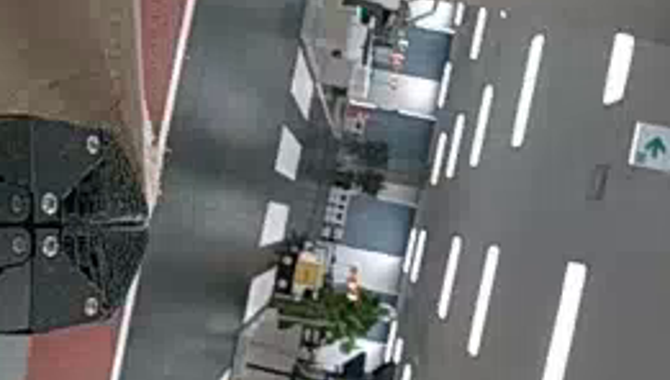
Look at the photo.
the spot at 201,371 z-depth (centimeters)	491
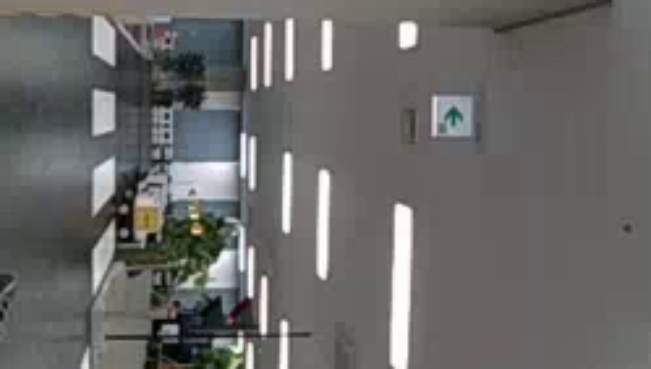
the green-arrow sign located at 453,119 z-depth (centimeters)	322
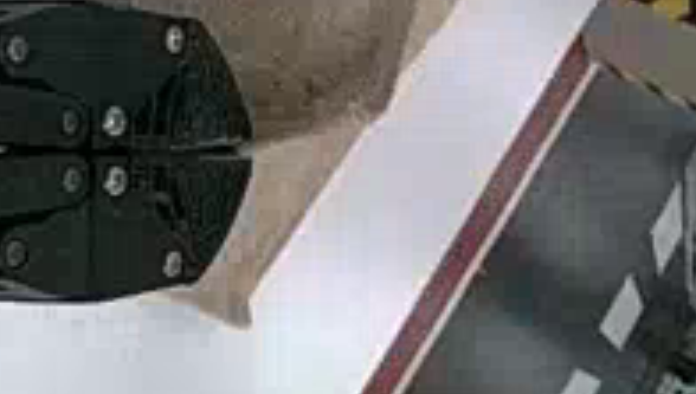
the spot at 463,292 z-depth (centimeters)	337
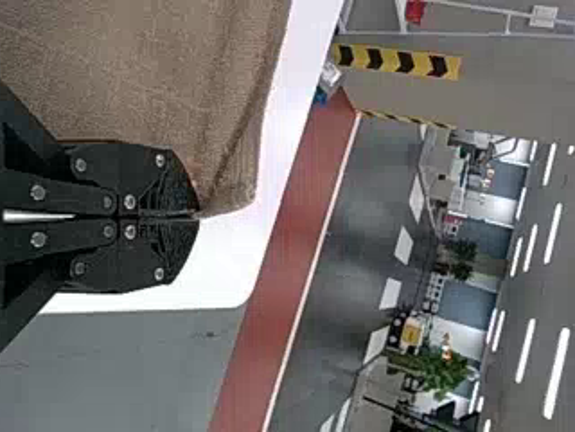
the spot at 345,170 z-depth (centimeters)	337
